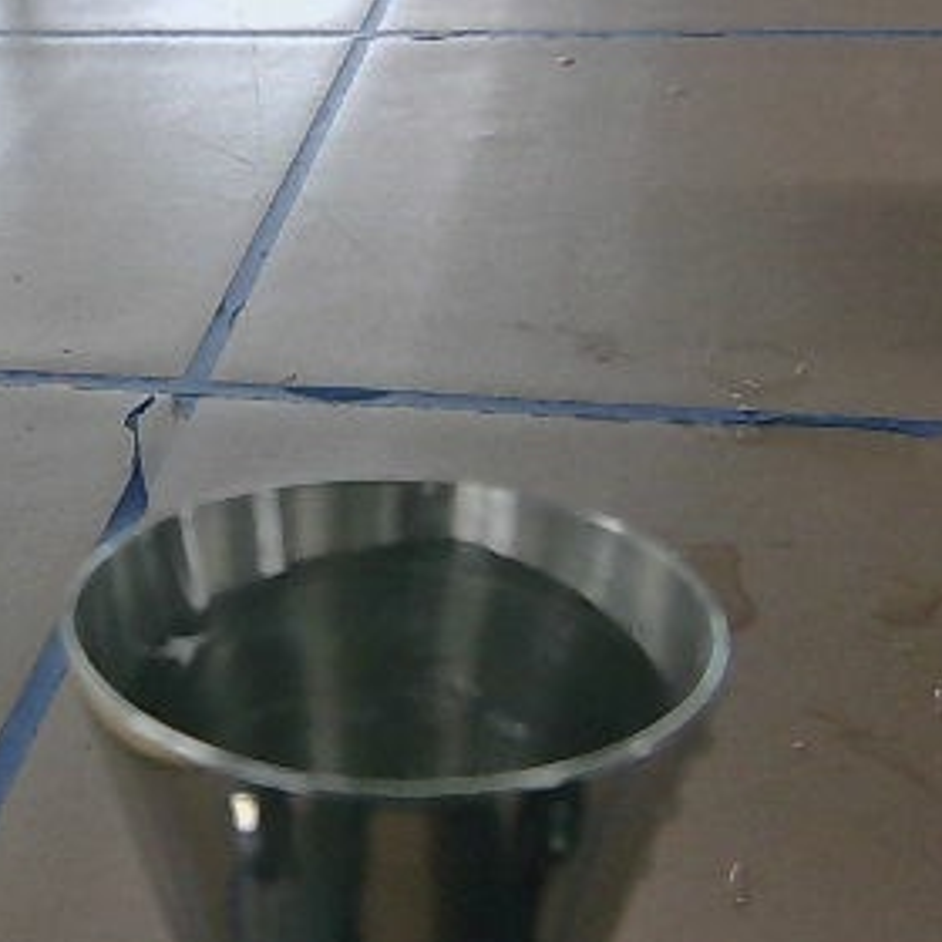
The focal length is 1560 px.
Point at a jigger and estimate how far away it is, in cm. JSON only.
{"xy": [398, 711], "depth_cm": 16.3}
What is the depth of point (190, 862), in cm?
13.8
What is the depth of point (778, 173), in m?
0.720
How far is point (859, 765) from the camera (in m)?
0.403
